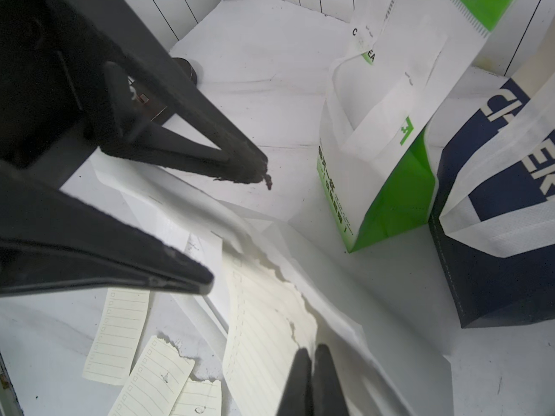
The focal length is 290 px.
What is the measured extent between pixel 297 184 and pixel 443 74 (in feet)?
0.84

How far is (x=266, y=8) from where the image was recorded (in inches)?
22.63

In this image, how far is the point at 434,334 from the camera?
27.4 cm

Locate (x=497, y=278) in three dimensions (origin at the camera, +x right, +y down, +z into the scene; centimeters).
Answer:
(15.7, 4.7, 18.7)

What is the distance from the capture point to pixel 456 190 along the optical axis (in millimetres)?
202

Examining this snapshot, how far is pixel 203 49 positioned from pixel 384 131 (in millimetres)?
504

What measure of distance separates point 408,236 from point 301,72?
311mm

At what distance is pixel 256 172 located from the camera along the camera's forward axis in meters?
0.12

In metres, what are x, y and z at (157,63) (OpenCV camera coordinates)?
(-0.039, -0.045, 0.099)

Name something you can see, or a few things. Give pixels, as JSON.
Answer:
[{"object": "receipt", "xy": [263, 335]}]

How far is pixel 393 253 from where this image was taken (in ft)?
1.04

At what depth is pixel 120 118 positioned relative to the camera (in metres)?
0.12

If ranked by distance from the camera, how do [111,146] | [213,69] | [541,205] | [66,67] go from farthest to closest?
[213,69], [541,205], [111,146], [66,67]

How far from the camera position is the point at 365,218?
260mm

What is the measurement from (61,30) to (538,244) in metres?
0.24

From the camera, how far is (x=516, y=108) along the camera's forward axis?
0.568 ft

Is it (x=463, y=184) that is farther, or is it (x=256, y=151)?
(x=463, y=184)
